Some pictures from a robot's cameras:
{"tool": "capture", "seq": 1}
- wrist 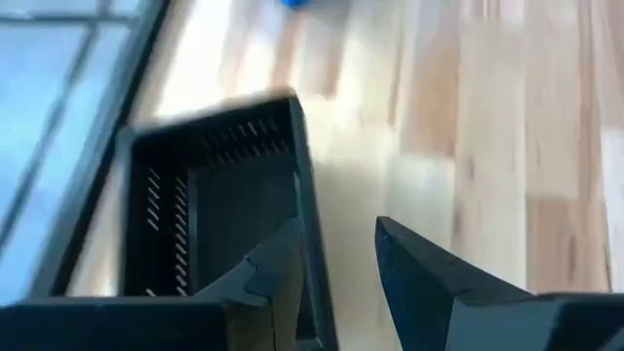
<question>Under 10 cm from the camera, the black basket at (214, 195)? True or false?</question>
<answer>False</answer>
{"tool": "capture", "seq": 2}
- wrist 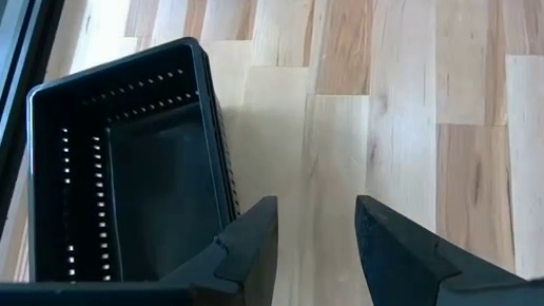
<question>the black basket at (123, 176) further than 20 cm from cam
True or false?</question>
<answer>True</answer>
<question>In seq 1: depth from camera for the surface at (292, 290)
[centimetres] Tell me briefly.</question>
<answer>Looking through the camera, the surface at (292, 290) is about 7.9 cm away.</answer>
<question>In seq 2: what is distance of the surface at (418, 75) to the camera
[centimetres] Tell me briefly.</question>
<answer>The surface at (418, 75) is at a depth of 22.5 cm.</answer>
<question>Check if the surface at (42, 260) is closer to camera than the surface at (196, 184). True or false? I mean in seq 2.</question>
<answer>True</answer>
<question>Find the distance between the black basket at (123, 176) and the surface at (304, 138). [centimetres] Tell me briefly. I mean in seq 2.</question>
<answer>The 3D distance between the black basket at (123, 176) and the surface at (304, 138) comes to 13.1 cm.</answer>
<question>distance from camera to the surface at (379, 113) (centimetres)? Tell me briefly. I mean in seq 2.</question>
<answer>The distance between the lens and the surface at (379, 113) is 22.5 cm.</answer>
